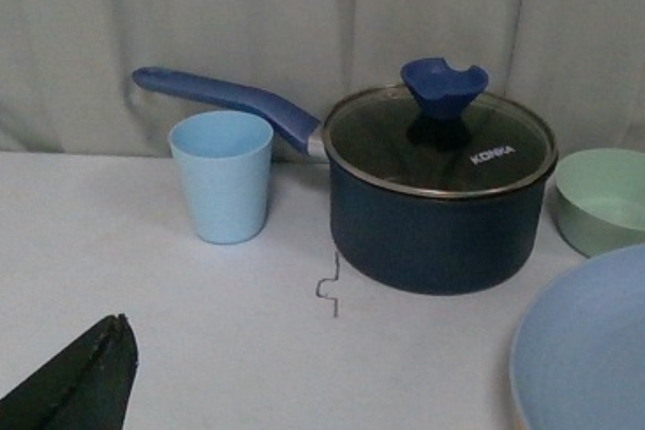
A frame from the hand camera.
grip width for the light blue cup: 64 mm
larger camera distance the light blue cup or the blue plate: The light blue cup
real length of the light blue cup: 103 mm
